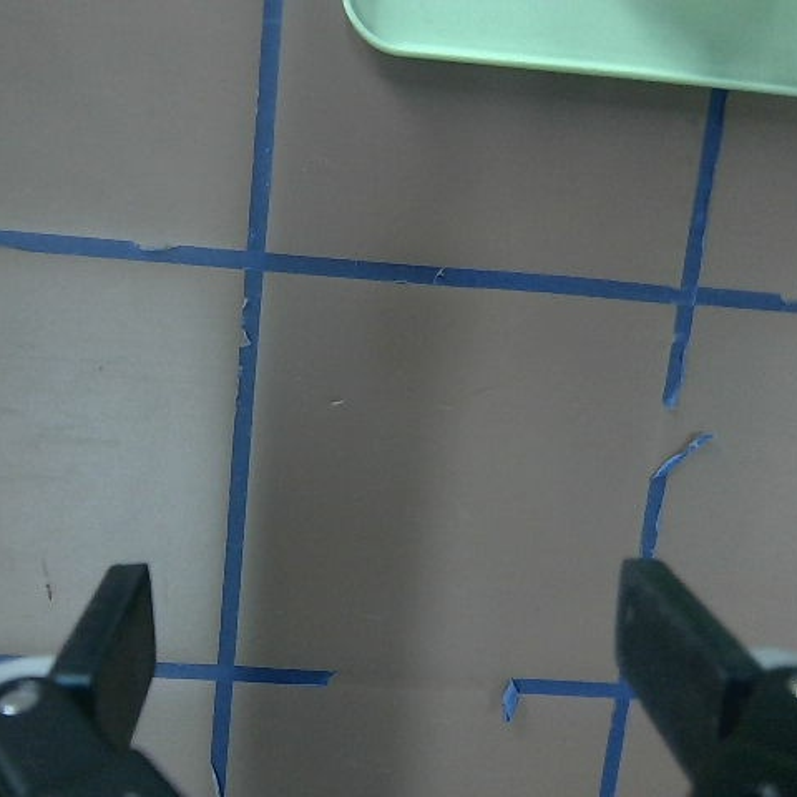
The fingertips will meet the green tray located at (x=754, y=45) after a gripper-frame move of 207 millimeters right, 168 millimeters up and 294 millimeters forward.
